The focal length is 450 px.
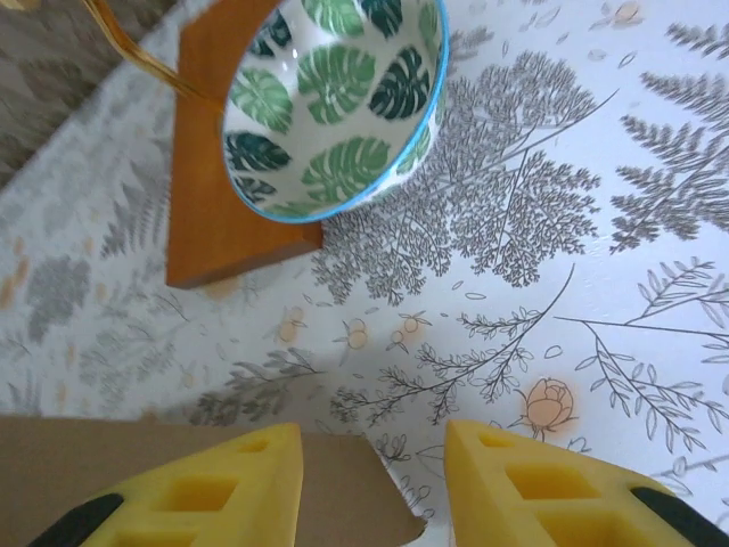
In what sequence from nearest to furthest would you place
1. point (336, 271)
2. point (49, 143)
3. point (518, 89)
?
1. point (518, 89)
2. point (336, 271)
3. point (49, 143)

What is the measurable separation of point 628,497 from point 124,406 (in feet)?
1.122

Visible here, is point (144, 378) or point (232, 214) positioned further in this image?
point (144, 378)

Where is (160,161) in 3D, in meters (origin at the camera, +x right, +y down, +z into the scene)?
(-0.170, -0.091, 0.360)

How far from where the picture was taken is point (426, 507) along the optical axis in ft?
0.610

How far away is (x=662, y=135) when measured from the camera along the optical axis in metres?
0.164

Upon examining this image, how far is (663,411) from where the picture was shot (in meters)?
0.148

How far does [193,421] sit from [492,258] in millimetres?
209

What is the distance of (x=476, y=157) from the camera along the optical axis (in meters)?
0.205

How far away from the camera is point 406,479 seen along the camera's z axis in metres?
0.194

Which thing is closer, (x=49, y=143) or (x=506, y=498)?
(x=506, y=498)

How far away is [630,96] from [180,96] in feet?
0.962

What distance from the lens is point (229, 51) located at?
30.3 cm

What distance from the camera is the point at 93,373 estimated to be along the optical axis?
353mm

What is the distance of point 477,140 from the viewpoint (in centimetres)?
20.6

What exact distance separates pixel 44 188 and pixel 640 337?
57.1 cm

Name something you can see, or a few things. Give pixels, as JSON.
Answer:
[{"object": "box", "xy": [137, 456]}]

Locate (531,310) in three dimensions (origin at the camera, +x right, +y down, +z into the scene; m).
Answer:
(0.066, 0.015, 0.178)
